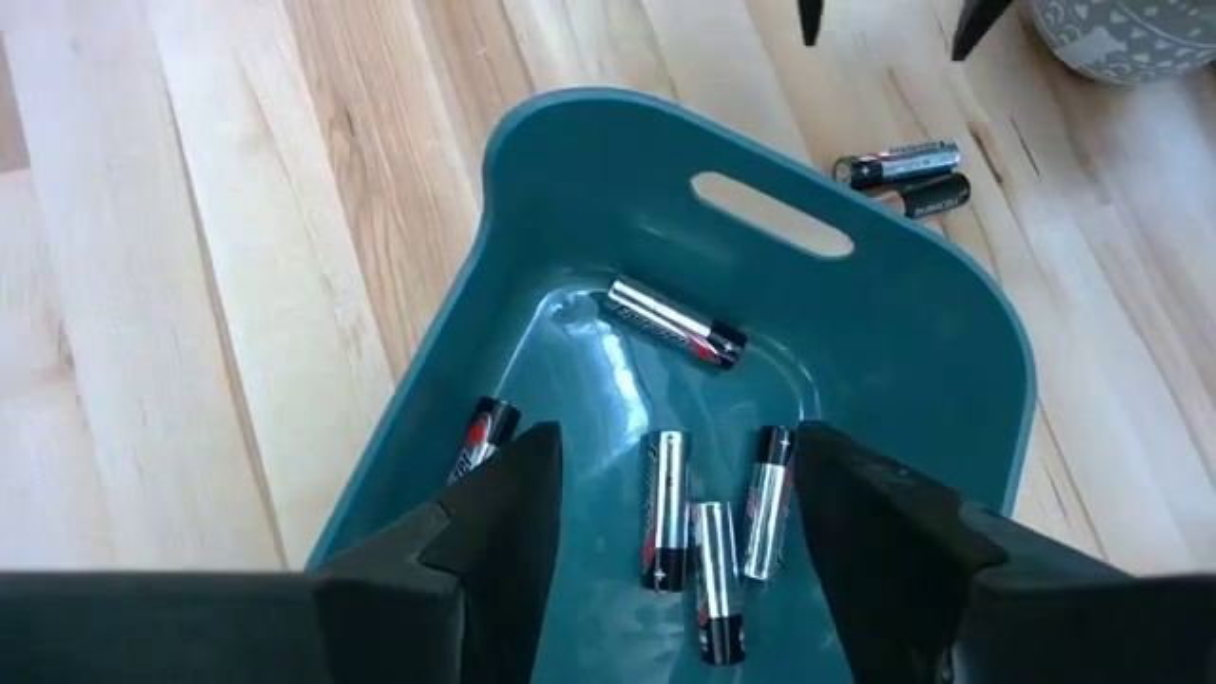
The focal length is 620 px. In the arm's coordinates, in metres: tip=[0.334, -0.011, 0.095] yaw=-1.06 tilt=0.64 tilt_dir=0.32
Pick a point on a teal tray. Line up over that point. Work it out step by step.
Teal tray: at (950, 342)
Spot straight below the gripper: (605, 478)
Error right in the image ≈ 0.085 m
Error up in the image ≈ 0.034 m
Image right, in the arm's axes = (cos(yaw), sin(yaw)) = (cos(-1.06), sin(-1.06)) = (0.489, -0.872)
Image up, in the arm's axes = (-sin(yaw), cos(yaw)) = (0.872, 0.489)
Move = error right · image right + error up · image up = 0.085 · (0.489, -0.872) + 0.034 · (0.872, 0.489) = (0.071, -0.057) m
New position = tip + move = (0.334, -0.011) + (0.071, -0.057) = (0.405, -0.068) m
Distance to move = √(0.071² + (-0.057)²) = 0.091 m
Lined up before the move (within 0.02 m)? 0.091 ≥ 0.02, so no
